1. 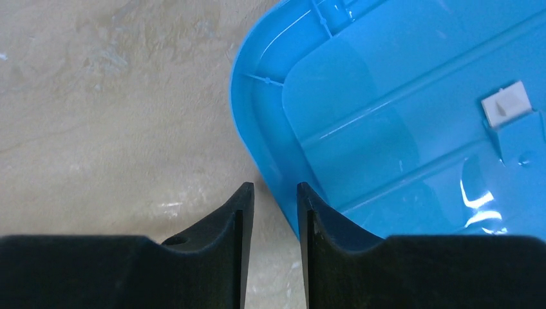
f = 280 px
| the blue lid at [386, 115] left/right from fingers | Right 56 mm. |
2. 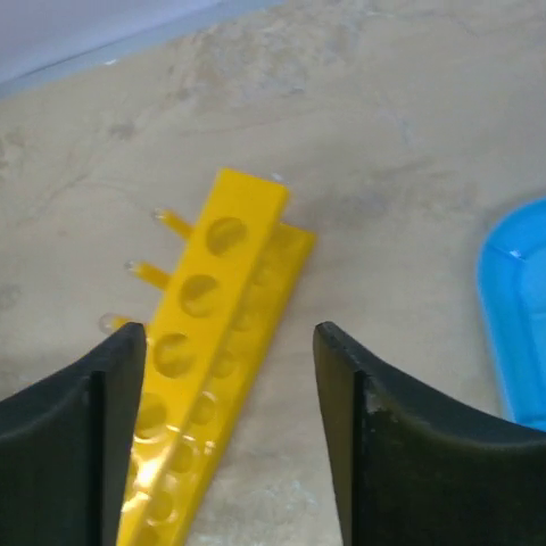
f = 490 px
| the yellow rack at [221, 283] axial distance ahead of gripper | 68 mm. |
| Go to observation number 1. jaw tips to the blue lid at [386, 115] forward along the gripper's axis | 23 mm. |
